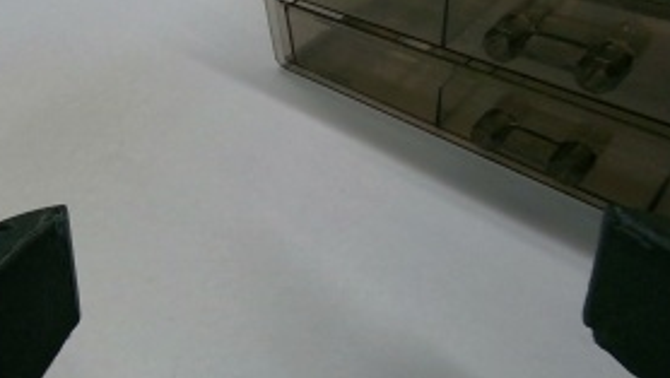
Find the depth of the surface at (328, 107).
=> approx. 217 mm
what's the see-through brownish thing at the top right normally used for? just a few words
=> storing small items
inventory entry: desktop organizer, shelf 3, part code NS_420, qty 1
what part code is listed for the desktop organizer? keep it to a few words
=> NS_420
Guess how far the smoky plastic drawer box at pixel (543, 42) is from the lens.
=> approx. 145 mm
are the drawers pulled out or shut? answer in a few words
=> they're shut
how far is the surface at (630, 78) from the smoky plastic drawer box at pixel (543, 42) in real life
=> approx. 23 mm
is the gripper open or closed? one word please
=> open
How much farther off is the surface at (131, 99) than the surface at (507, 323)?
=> approx. 81 mm
